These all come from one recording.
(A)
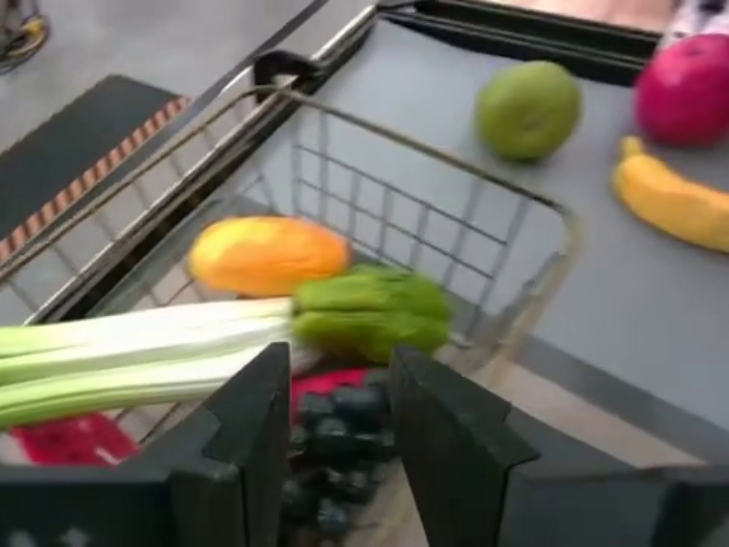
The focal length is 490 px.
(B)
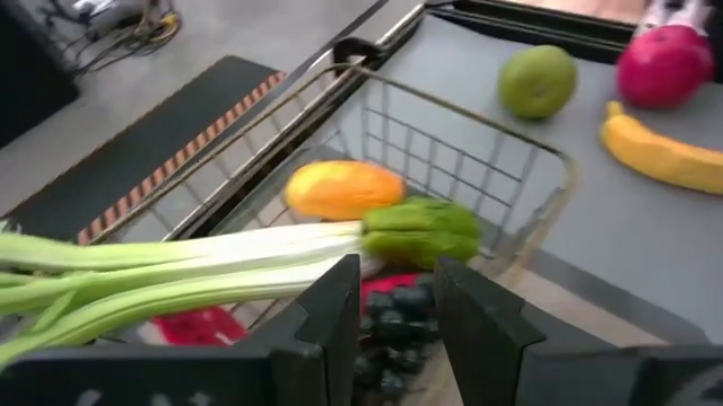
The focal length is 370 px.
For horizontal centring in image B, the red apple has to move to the left.
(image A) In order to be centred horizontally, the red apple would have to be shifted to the left.
